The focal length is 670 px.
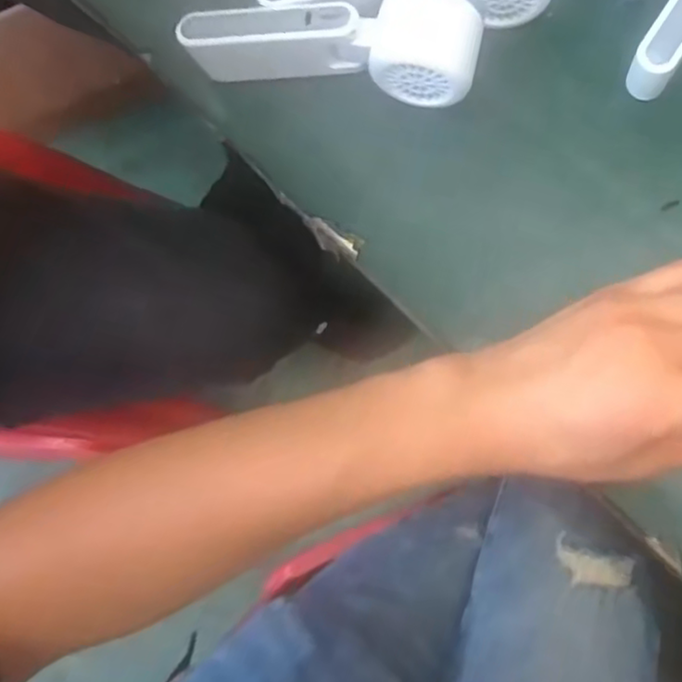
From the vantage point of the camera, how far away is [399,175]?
38.4 cm

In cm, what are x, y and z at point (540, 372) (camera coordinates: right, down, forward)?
(8.8, 1.3, 28.5)

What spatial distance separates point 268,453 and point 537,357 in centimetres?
13.1

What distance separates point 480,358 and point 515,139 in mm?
145

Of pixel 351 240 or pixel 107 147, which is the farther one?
pixel 107 147

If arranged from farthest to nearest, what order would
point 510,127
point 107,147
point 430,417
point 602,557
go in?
point 107,147, point 602,557, point 510,127, point 430,417

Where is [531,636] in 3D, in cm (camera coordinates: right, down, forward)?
(12.7, 18.8, 44.3)

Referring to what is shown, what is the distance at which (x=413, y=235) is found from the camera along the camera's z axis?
0.378 meters

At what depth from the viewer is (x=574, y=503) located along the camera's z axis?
0.453 meters

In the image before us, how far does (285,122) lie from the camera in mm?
401

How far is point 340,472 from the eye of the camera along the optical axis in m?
0.311

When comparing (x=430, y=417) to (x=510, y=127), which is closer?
(x=430, y=417)

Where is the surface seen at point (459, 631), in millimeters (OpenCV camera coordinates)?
(88, 200, 490)

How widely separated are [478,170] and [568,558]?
259mm

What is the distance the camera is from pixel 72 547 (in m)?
0.328

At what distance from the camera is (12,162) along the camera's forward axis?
0.758 m

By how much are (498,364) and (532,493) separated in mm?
207

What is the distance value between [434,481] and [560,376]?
7.3 cm

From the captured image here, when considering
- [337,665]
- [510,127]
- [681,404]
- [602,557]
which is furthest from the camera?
[337,665]

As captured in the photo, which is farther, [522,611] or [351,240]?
[522,611]

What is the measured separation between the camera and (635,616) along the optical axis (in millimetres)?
433

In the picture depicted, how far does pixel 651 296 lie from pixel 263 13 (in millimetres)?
267

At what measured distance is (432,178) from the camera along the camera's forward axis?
378 millimetres
